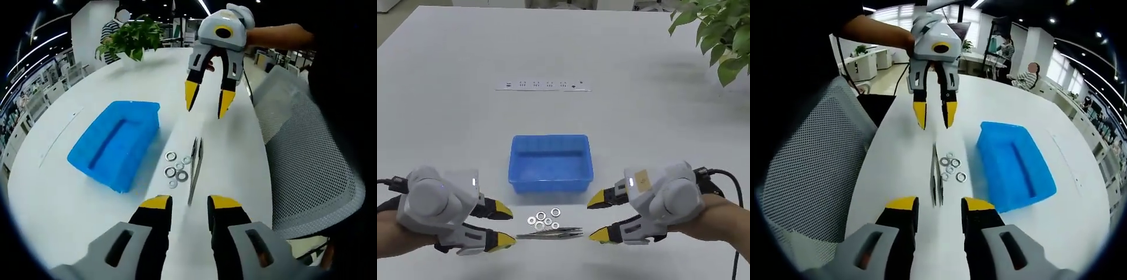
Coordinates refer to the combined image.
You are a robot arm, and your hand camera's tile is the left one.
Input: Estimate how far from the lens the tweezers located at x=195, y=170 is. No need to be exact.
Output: 19 cm
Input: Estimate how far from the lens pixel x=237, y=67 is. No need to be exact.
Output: 17 cm
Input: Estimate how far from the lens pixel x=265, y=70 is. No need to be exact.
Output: 383 cm
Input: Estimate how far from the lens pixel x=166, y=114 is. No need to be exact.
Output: 29 cm
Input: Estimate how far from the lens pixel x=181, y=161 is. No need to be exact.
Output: 20 cm
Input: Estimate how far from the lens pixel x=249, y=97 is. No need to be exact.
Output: 38 cm
